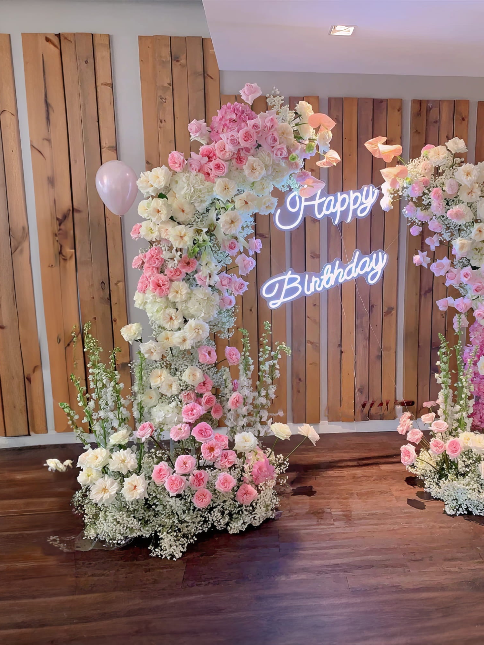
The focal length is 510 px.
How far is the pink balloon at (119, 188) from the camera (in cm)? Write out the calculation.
Edges: (117, 160), (117, 215)
Actual size ≈ 38.5 cm
Size in the image = 215 − 160 = 55 px
Distance from the camera = focal length × actual size ÷ size in the image = 510 × 38.5 ÷ 55 = 357.0 cm
